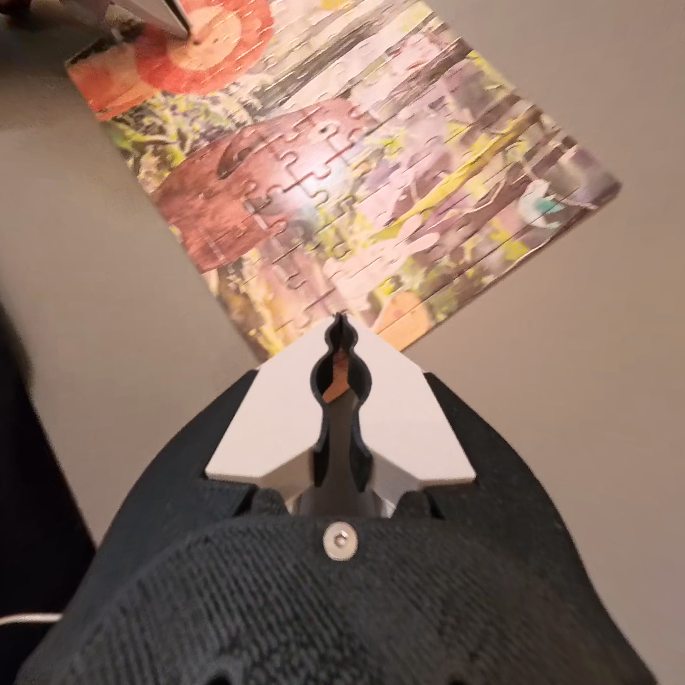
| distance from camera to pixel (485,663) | 1.5 inches. |
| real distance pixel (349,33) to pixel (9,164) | 9.6 inches. |
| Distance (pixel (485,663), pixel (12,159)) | 13.1 inches. |
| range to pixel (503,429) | 5.6 inches. |
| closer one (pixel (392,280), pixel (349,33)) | Pixel (392,280). |
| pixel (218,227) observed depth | 6.8 inches. |
